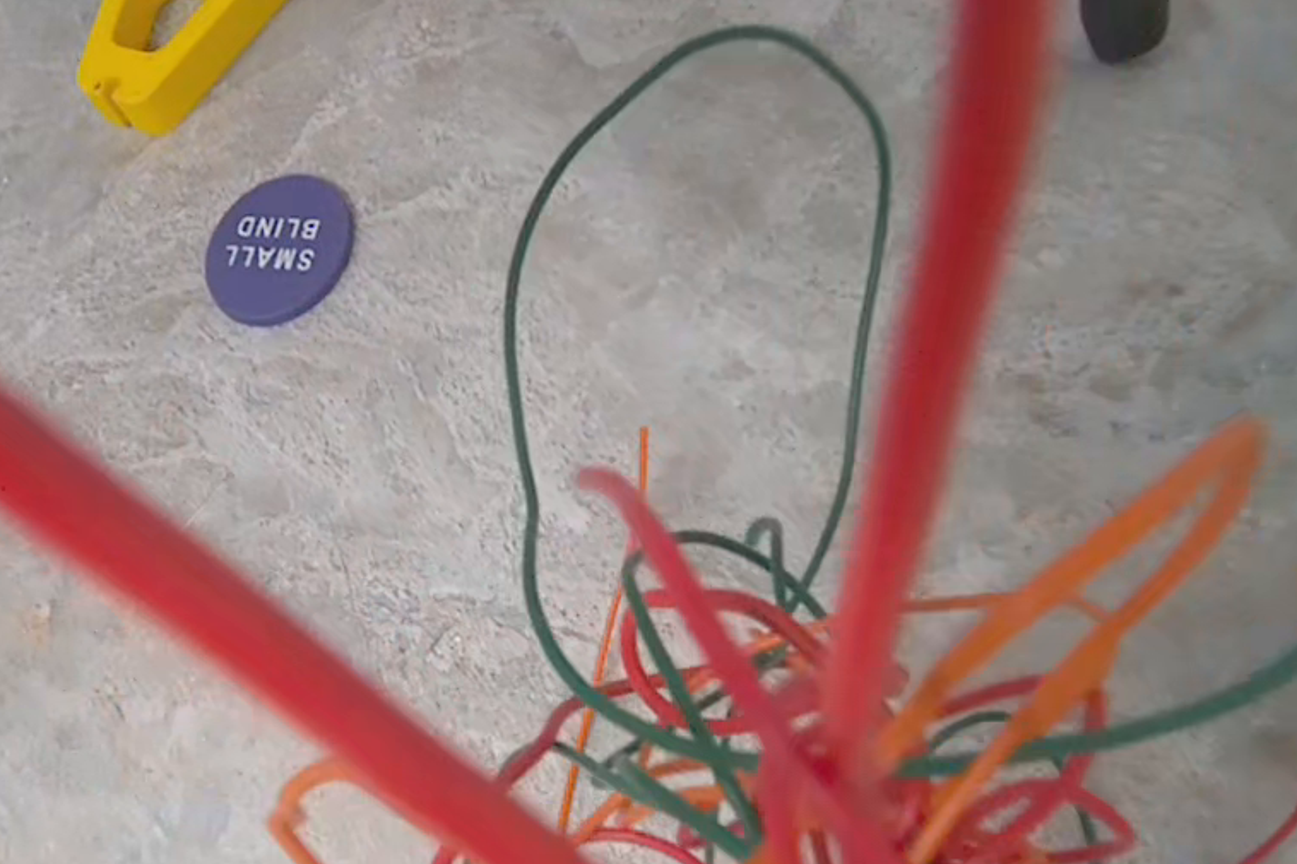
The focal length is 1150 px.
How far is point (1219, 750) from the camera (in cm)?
23.3
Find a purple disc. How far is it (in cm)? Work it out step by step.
Position in the image: (283, 250)
Opposite edges: (229, 313), (331, 185)
Span in pixels = √((331 - 229)² + (313 - 185)²) = 164 px
Actual span ≈ 4.9 cm
Depth = focal length × actual span / span in pixels = 1150 × 4.9 / 164 = 34.4 cm
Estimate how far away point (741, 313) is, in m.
0.300
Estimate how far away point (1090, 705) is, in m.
0.240
